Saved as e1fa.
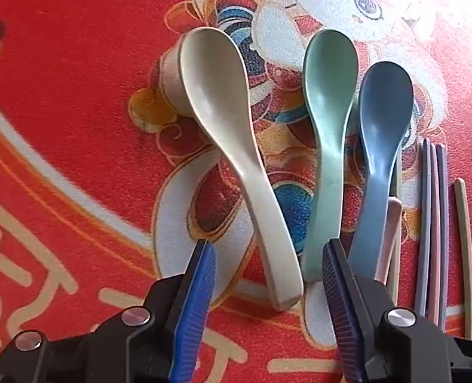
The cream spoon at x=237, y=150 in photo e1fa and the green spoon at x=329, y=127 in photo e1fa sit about 56 mm from each other.
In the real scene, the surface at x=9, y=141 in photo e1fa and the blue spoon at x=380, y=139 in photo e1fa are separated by 206 mm, point to point.
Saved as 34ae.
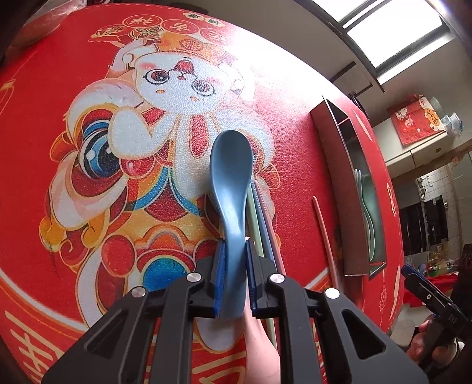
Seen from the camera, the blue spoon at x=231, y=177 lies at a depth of 138 mm.
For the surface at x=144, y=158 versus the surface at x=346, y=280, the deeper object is the surface at x=346, y=280.
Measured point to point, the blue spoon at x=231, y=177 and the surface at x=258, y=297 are 90 mm apart.
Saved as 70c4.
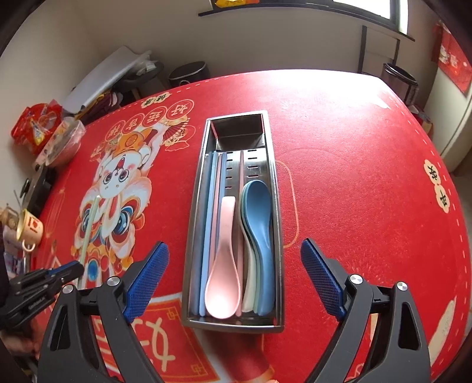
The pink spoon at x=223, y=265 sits 186 mm from the camera.
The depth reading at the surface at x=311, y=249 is 97 mm.
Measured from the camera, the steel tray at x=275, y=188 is 190 mm away.
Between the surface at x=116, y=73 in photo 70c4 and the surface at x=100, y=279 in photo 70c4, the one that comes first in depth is the surface at x=100, y=279 in photo 70c4.
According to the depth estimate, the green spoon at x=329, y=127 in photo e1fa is 195 mm from the camera.
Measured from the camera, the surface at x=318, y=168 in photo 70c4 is 238 mm away.
